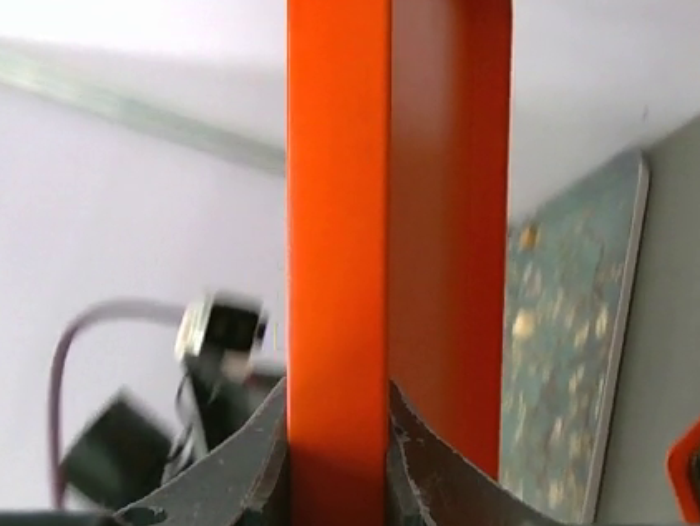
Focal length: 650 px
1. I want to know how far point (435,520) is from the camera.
Approx. 7.1 cm
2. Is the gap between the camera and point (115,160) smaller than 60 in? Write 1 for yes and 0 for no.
1
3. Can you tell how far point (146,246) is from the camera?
Approx. 84.7 cm
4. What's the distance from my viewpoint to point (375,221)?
Approx. 9.4 cm
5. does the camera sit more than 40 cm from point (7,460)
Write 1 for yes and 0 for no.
1
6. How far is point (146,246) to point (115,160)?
Approx. 12.5 cm
